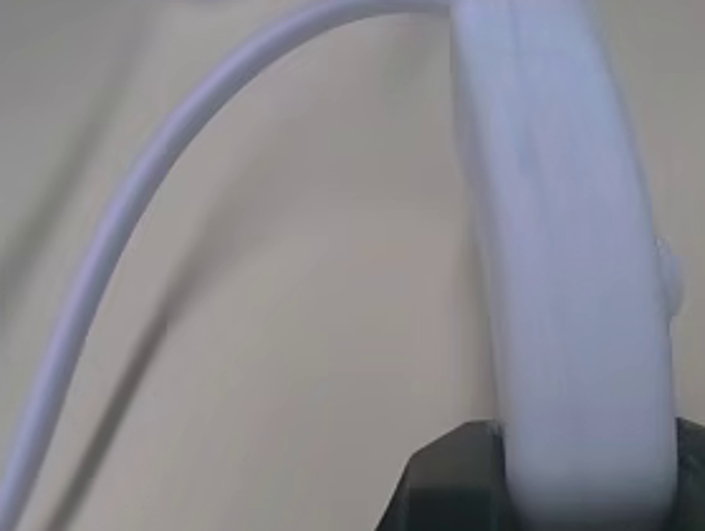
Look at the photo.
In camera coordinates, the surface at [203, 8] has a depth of twenty centimetres.
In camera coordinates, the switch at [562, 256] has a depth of eight centimetres.
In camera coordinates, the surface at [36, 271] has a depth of seventeen centimetres.
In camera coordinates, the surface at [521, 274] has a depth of eight centimetres.
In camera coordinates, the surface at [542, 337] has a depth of eight centimetres.
